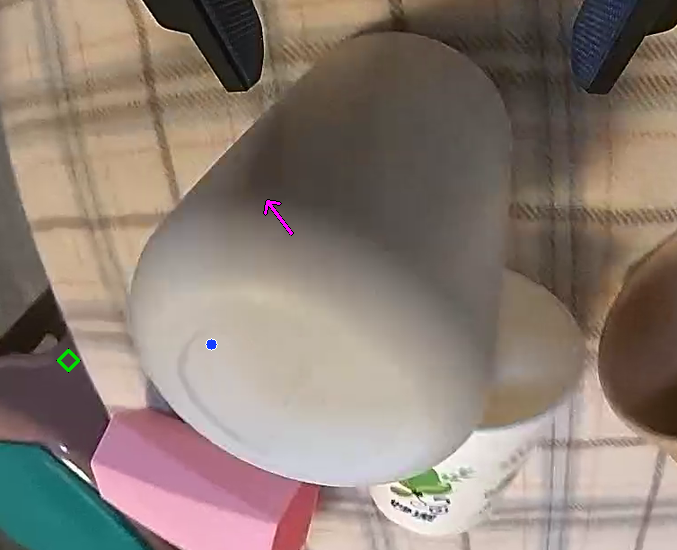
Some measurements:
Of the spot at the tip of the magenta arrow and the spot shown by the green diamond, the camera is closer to the spot at the tip of the magenta arrow.
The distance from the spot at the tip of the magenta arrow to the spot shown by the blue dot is 23 mm.
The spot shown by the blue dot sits 83 mm from the camera.
